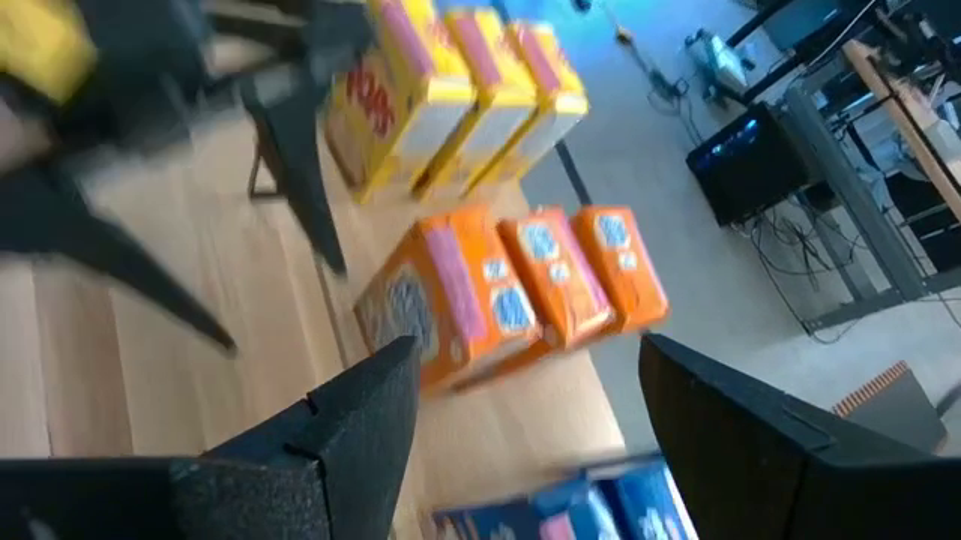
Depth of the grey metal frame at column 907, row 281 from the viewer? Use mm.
2278
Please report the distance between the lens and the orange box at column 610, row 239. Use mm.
284
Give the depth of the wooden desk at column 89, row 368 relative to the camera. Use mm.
353
